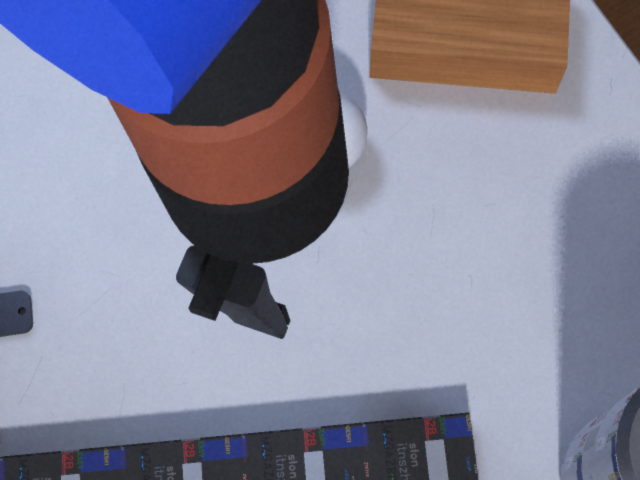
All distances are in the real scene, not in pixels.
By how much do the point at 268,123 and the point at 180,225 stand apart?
8.5 cm

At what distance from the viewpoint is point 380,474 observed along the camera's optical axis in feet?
1.74

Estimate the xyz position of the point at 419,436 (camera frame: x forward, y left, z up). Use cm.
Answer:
(53.5, -4.6, -9.0)

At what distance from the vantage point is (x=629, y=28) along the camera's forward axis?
1618mm

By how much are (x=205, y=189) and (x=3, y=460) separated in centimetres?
28.4

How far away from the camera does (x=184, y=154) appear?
11.09 inches

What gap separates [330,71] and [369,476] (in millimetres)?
284

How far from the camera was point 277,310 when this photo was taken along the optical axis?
413mm

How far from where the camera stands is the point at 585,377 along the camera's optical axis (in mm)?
558

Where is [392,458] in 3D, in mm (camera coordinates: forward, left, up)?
(532, -33, -100)

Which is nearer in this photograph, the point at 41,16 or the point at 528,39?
the point at 41,16

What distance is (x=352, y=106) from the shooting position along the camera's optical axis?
1.845 feet

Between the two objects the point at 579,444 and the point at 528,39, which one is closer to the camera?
the point at 579,444

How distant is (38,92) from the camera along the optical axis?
607 mm

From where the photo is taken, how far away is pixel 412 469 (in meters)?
0.53

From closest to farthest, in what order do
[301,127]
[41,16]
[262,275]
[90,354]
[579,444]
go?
1. [41,16]
2. [301,127]
3. [262,275]
4. [579,444]
5. [90,354]

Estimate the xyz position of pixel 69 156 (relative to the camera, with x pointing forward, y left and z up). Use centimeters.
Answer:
(59.6, 12.8, 4.3)

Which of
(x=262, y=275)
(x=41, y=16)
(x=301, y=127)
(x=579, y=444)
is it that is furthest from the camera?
(x=579, y=444)

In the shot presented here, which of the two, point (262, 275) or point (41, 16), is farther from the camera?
point (262, 275)

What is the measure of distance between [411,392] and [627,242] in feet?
0.43

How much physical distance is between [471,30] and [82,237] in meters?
0.22

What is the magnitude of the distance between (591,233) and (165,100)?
0.41 metres

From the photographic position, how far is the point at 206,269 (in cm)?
36.1
